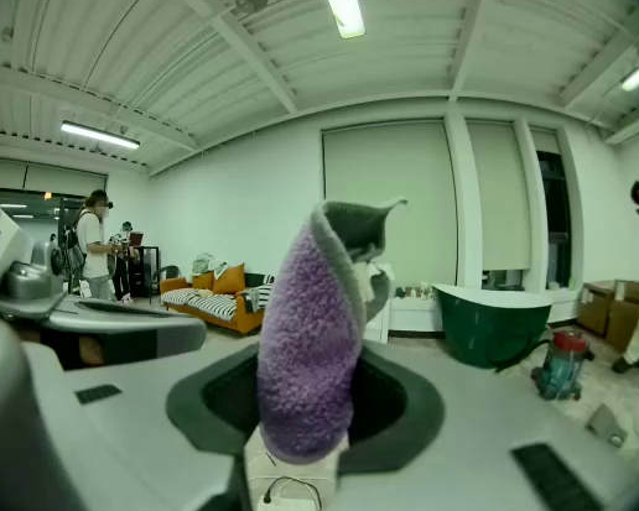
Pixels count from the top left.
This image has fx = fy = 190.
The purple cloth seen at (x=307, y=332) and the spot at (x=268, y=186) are 2484mm apart.
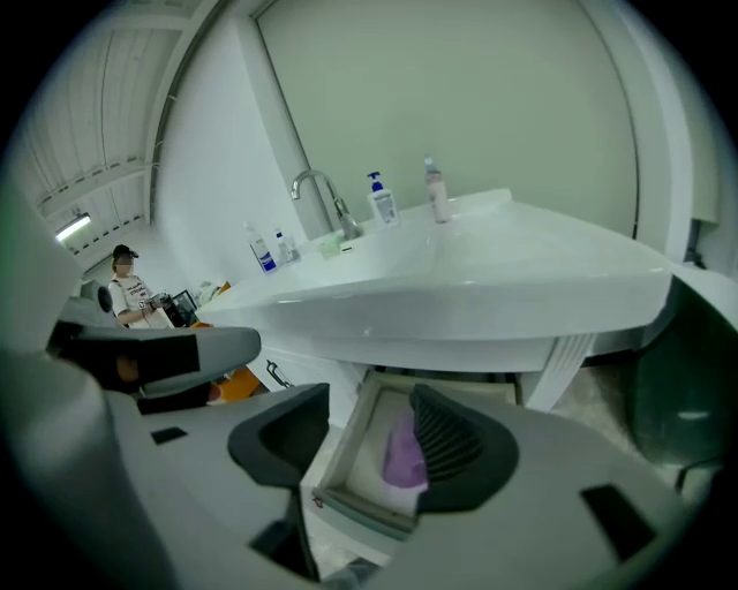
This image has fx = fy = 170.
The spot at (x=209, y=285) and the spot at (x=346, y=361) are 2109mm apart.
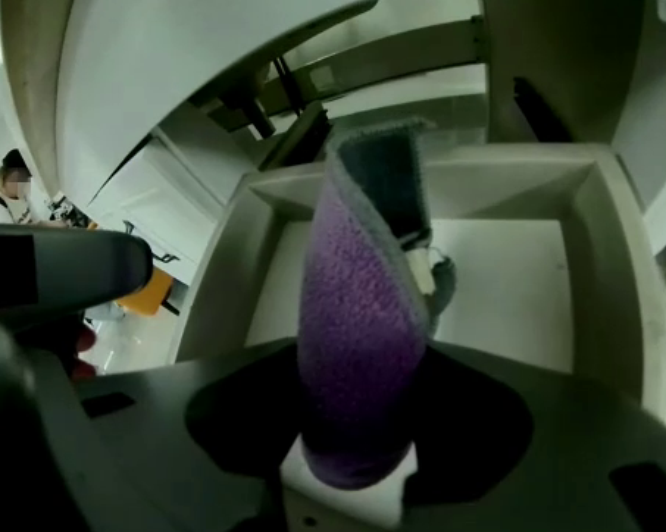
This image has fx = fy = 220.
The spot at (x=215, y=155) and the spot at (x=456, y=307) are 207mm apart.
